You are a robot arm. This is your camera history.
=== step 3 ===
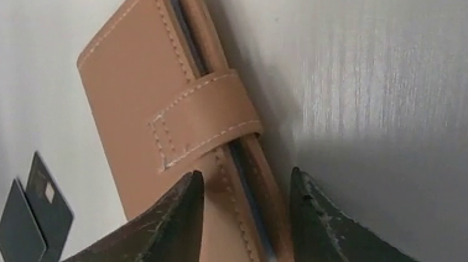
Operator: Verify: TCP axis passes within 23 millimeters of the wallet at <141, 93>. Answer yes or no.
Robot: no
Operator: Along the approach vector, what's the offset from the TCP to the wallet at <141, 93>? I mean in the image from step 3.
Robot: ~35 millimeters
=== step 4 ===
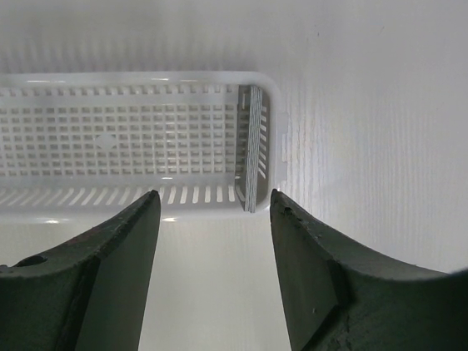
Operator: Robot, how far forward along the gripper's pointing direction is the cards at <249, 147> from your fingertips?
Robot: ~99 millimeters
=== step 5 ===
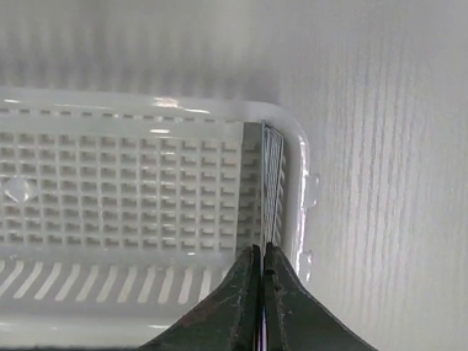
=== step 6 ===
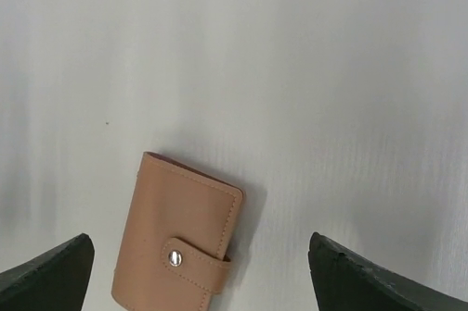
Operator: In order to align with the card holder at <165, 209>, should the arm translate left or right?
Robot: left
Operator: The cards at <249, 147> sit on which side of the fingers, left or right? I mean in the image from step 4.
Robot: right
